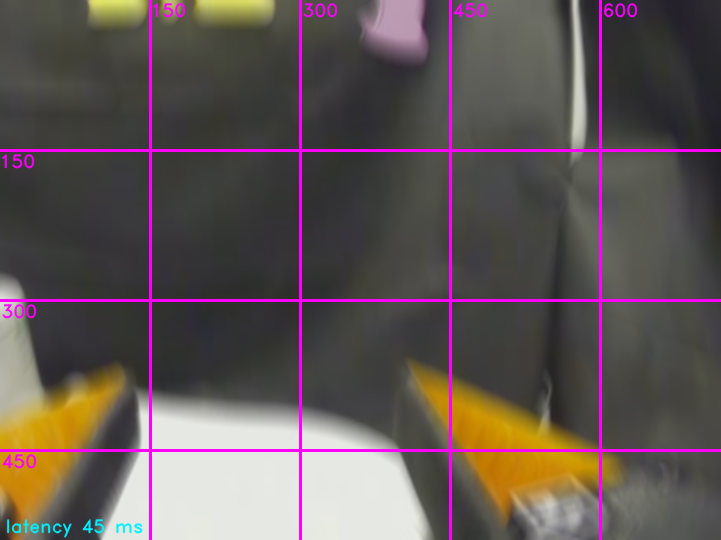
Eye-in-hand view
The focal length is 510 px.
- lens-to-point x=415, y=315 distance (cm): 111.9
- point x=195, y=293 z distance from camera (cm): 104.8
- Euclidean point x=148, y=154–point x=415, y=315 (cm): 68.6
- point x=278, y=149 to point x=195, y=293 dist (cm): 39.1
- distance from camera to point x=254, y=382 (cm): 114.8
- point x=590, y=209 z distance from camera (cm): 96.1
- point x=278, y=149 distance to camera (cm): 96.8
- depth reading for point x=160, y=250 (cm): 100.1
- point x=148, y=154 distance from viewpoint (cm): 92.4
